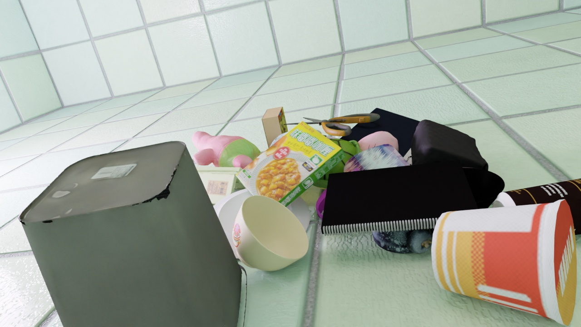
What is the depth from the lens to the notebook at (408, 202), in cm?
61.5
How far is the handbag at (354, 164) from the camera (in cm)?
70.9
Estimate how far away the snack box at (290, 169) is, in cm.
75.2
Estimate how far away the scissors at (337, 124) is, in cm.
94.1
